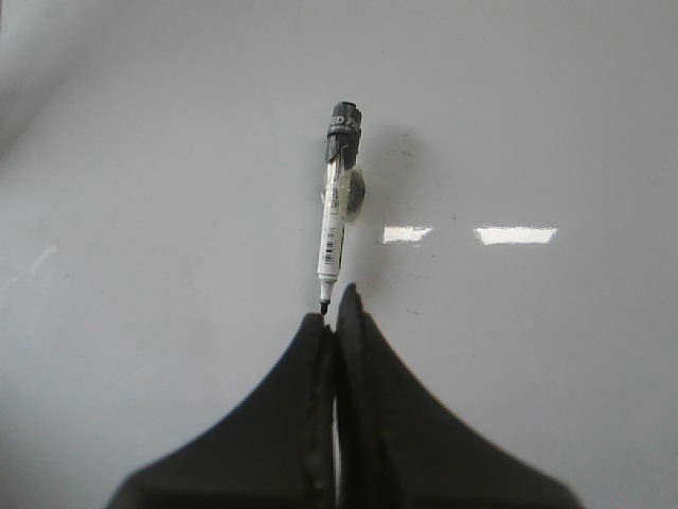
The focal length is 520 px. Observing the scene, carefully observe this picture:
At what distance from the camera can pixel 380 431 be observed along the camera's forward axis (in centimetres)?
7.3

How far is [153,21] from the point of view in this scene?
14.67 inches

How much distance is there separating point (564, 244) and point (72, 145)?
0.342 m

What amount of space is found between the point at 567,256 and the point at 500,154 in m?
0.081

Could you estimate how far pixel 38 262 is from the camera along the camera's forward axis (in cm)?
35.4

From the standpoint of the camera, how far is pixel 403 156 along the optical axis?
356 mm

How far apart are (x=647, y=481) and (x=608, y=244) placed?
0.504ft

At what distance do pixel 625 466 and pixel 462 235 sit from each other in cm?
17.9

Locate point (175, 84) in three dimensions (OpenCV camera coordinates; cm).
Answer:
(-11.6, -10.3, 36.7)

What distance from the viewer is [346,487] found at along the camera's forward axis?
0.094 m

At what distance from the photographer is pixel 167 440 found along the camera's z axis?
34.1 cm

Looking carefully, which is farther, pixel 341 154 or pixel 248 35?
pixel 248 35

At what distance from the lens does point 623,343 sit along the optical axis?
1.115 ft

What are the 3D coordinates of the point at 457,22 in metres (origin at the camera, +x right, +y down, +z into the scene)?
(0.082, -0.145, 0.366)

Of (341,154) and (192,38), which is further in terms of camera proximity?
(192,38)

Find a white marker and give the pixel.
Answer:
(336, 227)

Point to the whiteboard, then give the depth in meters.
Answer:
(160, 191), 0.358 meters

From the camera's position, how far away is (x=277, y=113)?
362mm
